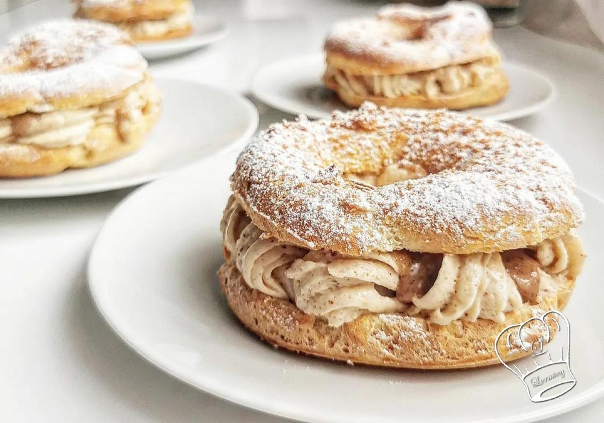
wondering how long the white ceramic plate located at x=319, y=100 is
A rough figure will do.
Answer: 15 centimeters
